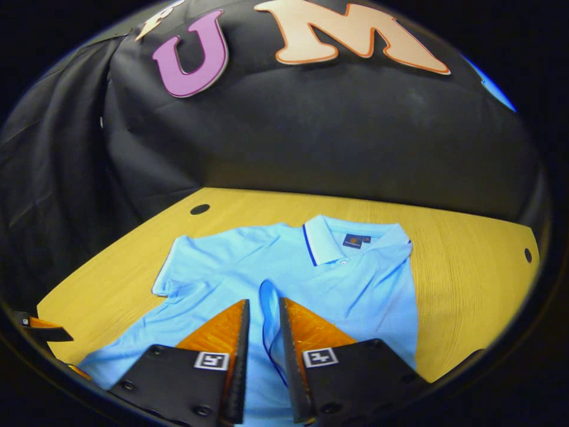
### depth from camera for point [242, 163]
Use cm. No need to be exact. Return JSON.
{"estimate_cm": 44}

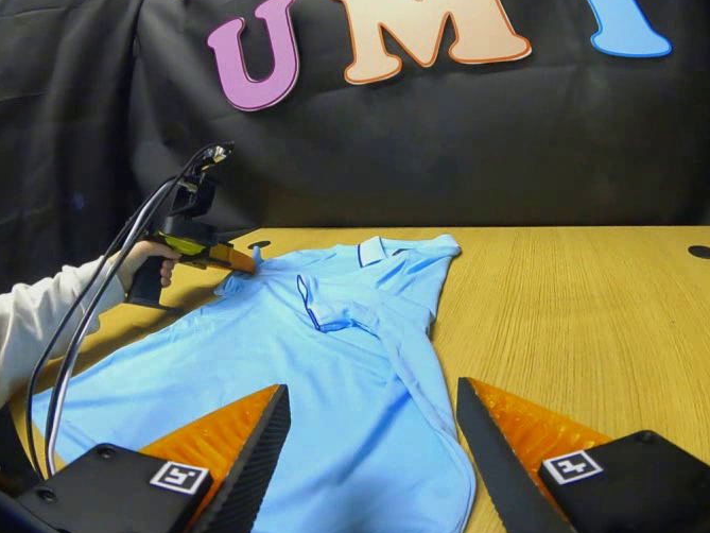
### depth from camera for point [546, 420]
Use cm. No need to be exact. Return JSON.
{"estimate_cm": 10}

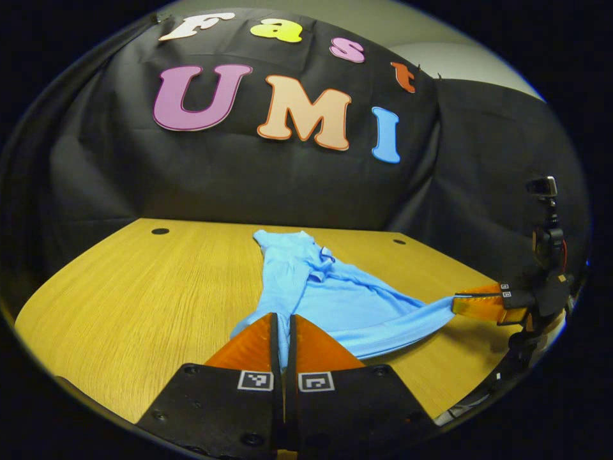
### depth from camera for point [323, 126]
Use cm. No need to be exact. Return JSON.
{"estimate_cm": 62}

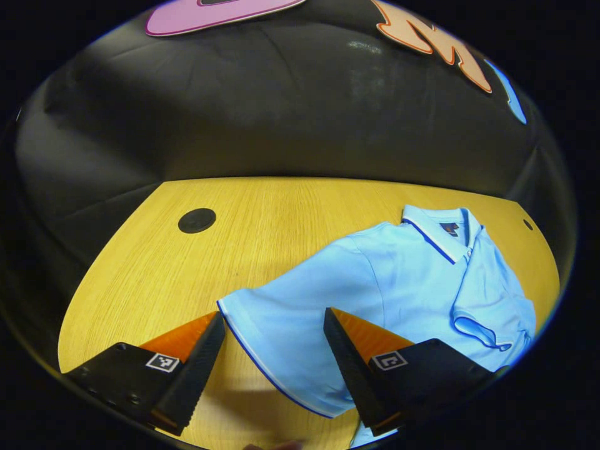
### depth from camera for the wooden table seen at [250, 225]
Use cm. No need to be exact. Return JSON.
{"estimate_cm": 22}

